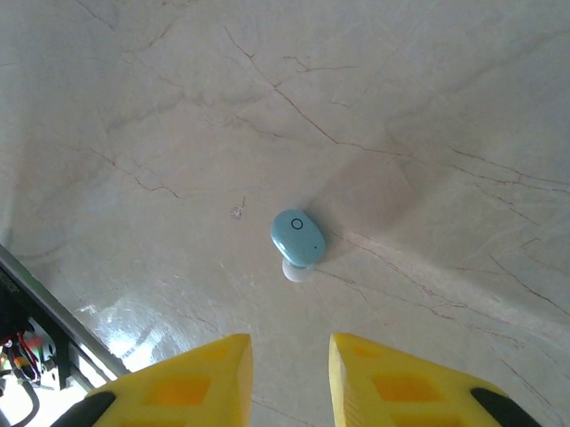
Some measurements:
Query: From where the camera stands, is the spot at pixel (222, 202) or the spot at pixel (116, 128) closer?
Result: the spot at pixel (222, 202)
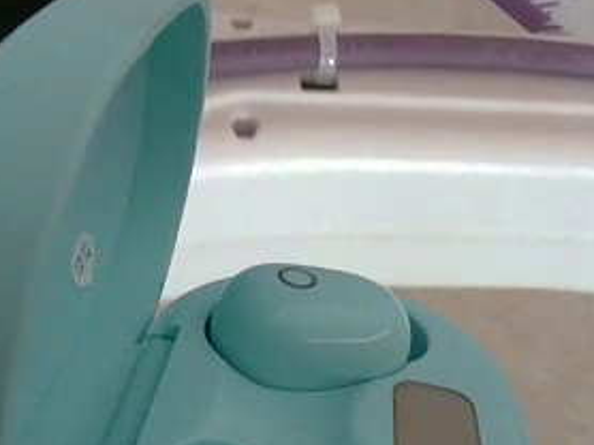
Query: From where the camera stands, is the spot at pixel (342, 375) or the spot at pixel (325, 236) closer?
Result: the spot at pixel (342, 375)
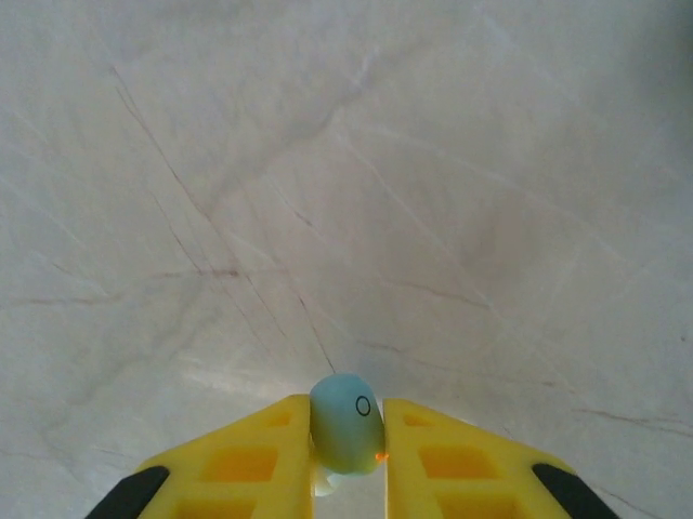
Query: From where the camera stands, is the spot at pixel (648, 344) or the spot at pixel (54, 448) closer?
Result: the spot at pixel (648, 344)
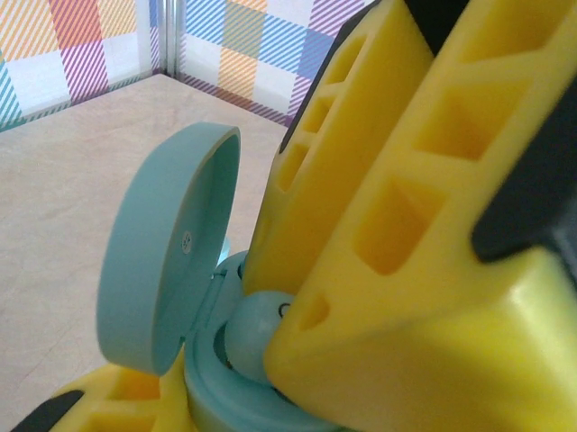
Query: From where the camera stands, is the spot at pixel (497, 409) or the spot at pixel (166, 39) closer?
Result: the spot at pixel (497, 409)
